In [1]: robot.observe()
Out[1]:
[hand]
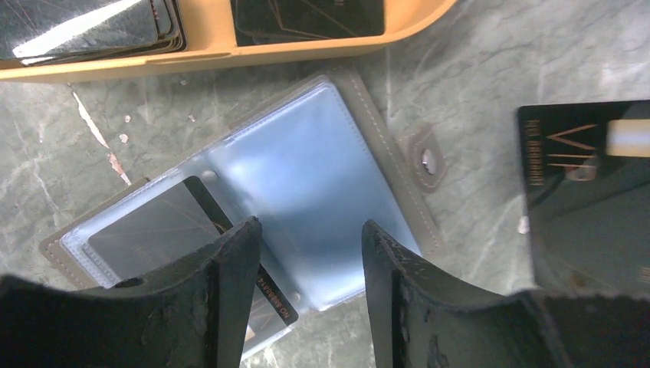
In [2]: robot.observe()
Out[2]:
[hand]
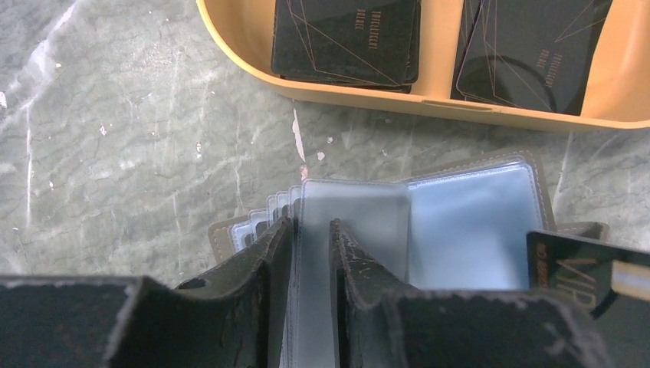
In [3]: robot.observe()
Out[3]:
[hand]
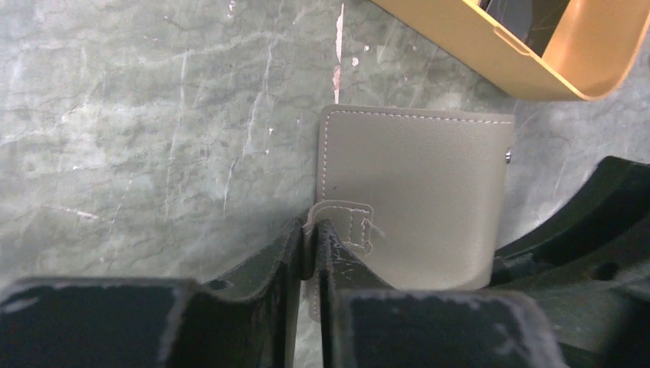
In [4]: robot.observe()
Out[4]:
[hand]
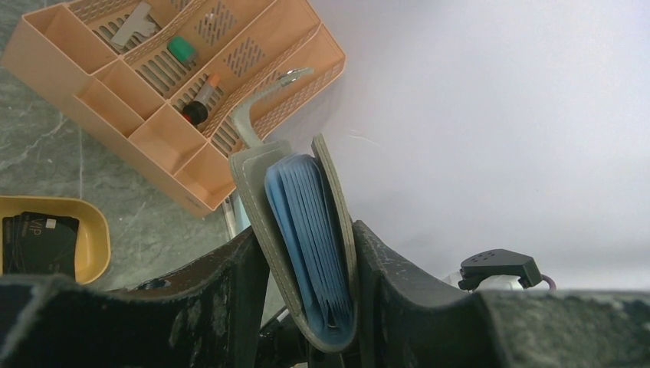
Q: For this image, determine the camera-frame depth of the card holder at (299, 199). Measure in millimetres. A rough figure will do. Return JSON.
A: {"value_mm": 107}
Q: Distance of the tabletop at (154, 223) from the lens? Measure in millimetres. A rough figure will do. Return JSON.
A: {"value_mm": 489}
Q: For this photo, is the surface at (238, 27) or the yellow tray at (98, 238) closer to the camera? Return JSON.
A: {"value": "yellow tray at (98, 238)"}
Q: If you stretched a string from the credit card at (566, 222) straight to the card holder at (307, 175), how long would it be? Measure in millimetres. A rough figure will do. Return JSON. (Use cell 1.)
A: {"value_mm": 97}
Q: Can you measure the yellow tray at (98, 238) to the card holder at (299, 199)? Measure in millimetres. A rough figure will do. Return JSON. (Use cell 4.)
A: {"value_mm": 399}
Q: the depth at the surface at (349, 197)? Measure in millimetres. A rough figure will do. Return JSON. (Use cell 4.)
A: {"value_mm": 787}
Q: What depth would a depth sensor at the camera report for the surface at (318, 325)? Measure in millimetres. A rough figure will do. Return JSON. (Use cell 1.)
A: {"value_mm": 179}
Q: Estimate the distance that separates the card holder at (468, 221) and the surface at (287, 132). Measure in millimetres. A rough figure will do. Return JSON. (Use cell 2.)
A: {"value_mm": 93}
